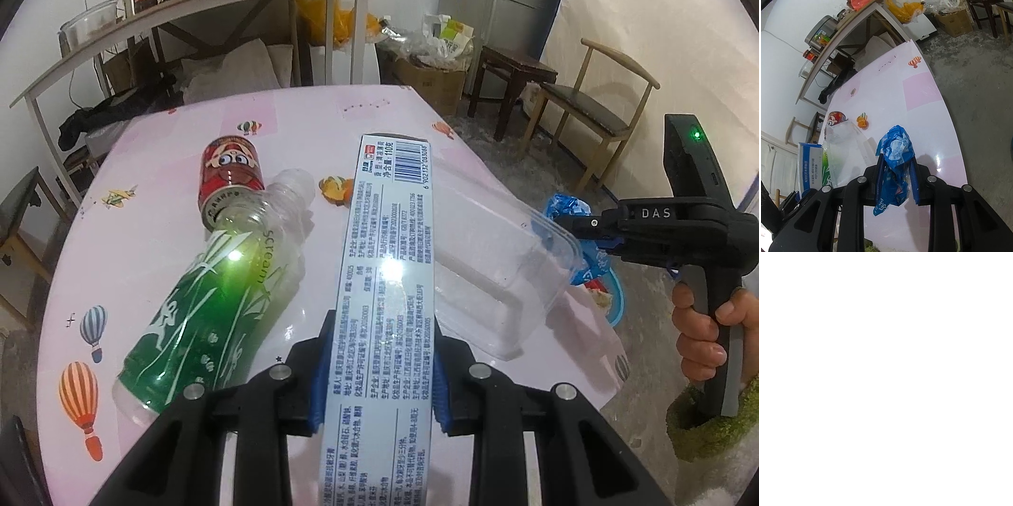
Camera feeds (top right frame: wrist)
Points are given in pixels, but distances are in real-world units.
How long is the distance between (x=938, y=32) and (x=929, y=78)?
1.471m

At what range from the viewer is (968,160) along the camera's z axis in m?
0.481

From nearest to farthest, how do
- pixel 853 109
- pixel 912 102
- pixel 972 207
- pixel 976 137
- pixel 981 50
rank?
pixel 972 207, pixel 912 102, pixel 853 109, pixel 976 137, pixel 981 50

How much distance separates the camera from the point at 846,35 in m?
0.555

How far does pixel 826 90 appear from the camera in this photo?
1.138m

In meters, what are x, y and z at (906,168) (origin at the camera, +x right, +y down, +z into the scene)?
(0.017, 0.039, 0.102)

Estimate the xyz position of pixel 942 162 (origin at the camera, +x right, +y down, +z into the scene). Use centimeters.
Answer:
(7.6, 5.0, 14.5)

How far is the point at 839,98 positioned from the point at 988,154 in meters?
0.818

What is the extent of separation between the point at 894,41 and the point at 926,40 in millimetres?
441

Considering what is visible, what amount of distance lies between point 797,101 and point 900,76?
1172mm

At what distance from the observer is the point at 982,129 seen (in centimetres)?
47.7

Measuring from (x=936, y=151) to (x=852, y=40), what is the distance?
1.831 metres

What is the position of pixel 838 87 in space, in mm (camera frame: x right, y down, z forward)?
(-473, -375, 1062)

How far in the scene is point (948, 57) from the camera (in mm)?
812

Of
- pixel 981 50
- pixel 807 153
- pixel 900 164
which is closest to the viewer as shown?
pixel 900 164

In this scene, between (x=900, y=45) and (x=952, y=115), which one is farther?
(x=952, y=115)

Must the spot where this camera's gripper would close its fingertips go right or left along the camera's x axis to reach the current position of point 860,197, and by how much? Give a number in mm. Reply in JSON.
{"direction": "left", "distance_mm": 28}

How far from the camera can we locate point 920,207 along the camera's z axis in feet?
0.439

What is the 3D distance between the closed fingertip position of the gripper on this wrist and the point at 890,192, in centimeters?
4.0

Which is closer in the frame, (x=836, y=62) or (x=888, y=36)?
(x=888, y=36)

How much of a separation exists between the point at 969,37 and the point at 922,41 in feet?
2.015

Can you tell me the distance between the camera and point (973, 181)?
16.53 inches

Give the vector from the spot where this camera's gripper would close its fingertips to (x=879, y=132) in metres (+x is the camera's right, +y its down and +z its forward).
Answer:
(-0.027, -0.025, 0.128)

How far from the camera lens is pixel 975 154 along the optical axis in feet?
1.527

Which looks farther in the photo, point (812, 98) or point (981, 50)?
point (812, 98)

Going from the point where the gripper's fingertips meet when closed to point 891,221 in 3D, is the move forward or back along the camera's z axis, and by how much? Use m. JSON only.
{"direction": "forward", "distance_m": 0.020}

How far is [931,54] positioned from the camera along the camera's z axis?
3.194ft
